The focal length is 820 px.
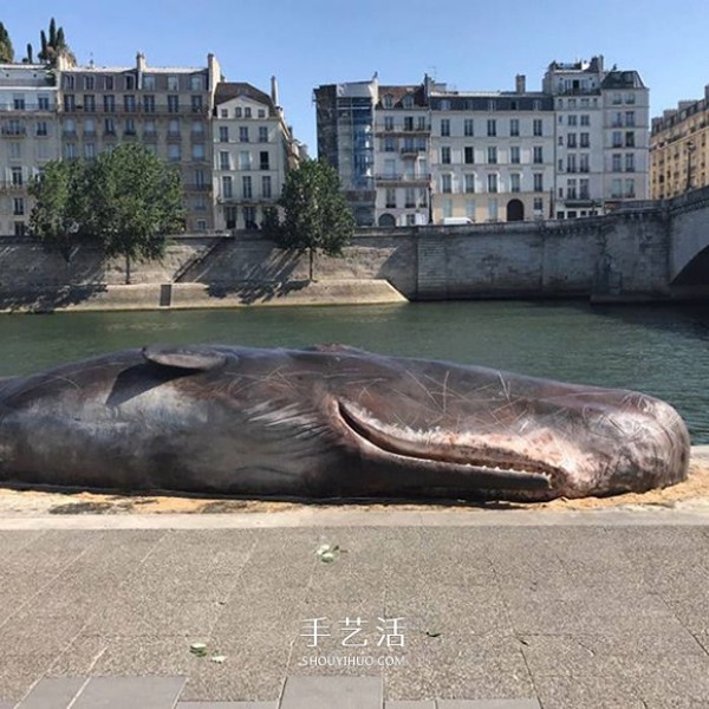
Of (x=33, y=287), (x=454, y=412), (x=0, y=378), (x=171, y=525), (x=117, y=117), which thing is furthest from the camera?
(x=117, y=117)

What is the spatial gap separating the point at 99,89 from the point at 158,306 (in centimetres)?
2902

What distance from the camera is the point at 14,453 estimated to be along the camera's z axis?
705 cm

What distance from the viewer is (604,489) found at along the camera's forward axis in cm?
664

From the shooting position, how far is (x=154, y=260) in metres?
68.8

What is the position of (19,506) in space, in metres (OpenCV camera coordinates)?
(-2.64, 1.20, 6.46)

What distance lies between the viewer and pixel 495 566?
4602mm

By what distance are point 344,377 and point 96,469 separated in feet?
7.30

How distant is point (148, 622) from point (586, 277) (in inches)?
2618

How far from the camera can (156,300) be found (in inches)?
2472

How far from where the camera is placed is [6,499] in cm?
670

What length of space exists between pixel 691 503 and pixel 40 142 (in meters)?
81.6

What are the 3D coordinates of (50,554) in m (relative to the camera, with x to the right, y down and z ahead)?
(-1.83, 1.21, 4.94)

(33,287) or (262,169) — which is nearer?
(33,287)

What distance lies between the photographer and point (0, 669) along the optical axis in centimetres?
348

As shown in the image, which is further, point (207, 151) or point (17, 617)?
point (207, 151)

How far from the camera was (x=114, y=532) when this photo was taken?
5344 mm

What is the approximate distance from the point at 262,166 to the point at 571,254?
31116 millimetres

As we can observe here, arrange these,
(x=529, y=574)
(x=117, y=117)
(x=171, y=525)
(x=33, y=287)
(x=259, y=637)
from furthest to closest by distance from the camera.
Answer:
(x=117, y=117) → (x=33, y=287) → (x=171, y=525) → (x=529, y=574) → (x=259, y=637)

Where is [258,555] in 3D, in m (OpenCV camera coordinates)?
(-0.57, 1.20, 4.87)

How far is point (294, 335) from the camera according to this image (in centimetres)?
3888

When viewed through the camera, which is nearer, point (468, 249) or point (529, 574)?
point (529, 574)

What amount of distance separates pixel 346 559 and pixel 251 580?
2.01 ft
